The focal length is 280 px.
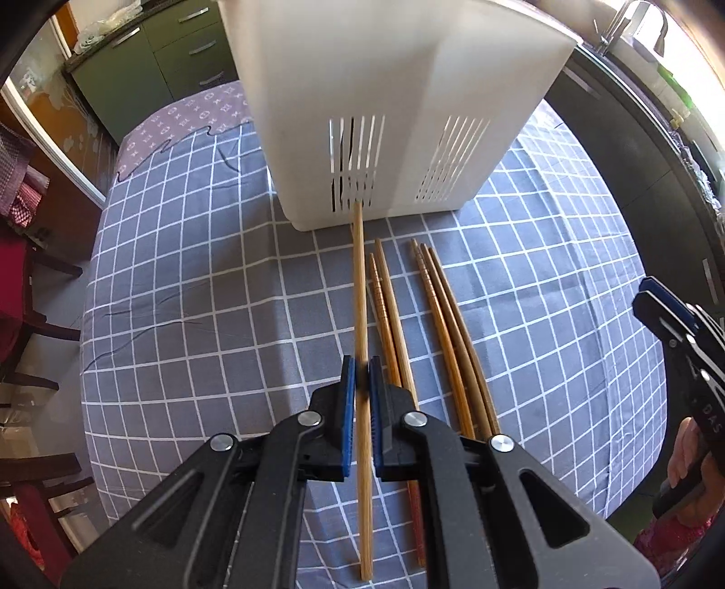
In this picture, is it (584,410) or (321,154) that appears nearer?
(321,154)

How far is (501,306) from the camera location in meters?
0.18

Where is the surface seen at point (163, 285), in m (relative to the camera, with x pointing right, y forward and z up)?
(-0.147, 0.172, 0.009)

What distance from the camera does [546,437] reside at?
0.512 feet

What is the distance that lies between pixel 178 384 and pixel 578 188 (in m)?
0.42

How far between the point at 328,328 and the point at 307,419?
9.4 cm

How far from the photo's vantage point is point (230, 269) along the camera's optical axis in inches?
7.00

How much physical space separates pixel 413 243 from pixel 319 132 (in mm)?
107

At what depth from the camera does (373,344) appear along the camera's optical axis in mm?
169

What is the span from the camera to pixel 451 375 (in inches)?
6.48

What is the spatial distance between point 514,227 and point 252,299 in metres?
0.21

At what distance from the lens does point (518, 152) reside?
0.750 feet

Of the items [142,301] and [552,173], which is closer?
[142,301]

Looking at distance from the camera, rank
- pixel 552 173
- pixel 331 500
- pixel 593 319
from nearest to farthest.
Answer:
pixel 331 500 → pixel 593 319 → pixel 552 173

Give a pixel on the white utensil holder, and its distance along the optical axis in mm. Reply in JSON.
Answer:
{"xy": [390, 100], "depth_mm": 90}

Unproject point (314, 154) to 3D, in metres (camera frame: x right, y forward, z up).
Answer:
(-0.021, 0.115, 0.065)

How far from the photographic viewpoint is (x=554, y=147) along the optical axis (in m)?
0.24

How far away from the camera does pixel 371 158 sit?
4.93 inches

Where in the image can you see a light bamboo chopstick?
[359, 281]
